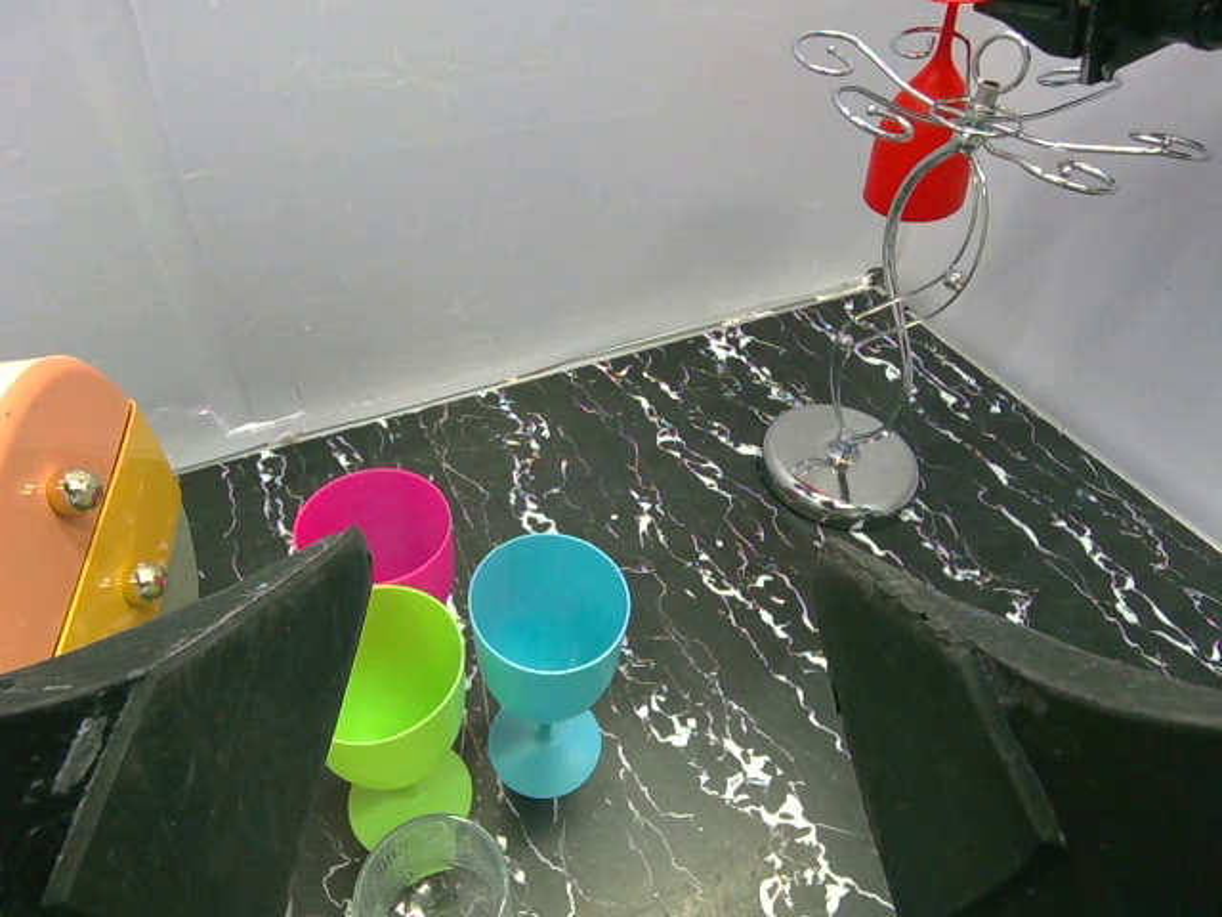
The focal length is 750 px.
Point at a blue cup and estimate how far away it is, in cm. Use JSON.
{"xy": [548, 597], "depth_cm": 42.7}
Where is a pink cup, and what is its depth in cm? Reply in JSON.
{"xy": [396, 507], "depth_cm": 44.1}
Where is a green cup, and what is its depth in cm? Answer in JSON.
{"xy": [392, 650], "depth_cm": 38.2}
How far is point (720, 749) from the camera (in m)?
0.496
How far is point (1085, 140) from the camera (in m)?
0.713
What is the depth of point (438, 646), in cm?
37.6
